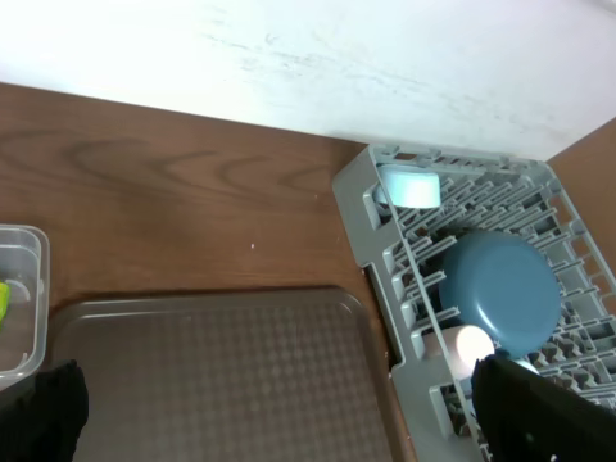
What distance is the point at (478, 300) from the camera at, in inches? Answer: 23.5 in
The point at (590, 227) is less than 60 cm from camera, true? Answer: No
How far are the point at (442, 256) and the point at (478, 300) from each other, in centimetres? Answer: 9.1 cm
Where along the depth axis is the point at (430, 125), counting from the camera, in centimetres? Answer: 78.9 cm
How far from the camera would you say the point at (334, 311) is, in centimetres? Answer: 59.2 cm
